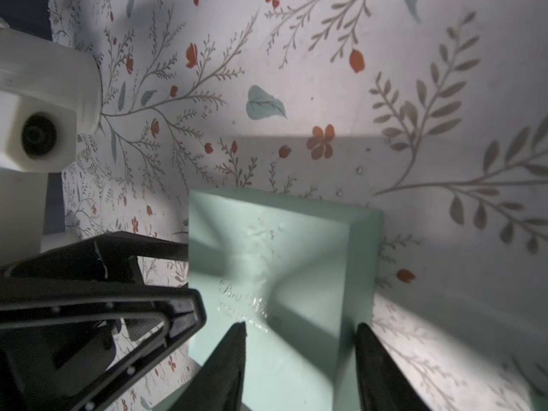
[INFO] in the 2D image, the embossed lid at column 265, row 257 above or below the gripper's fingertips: above
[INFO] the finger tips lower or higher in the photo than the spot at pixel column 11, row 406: higher
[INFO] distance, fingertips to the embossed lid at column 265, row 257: 1.3 in
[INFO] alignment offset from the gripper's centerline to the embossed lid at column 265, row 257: left 0.6 in, up 0.9 in
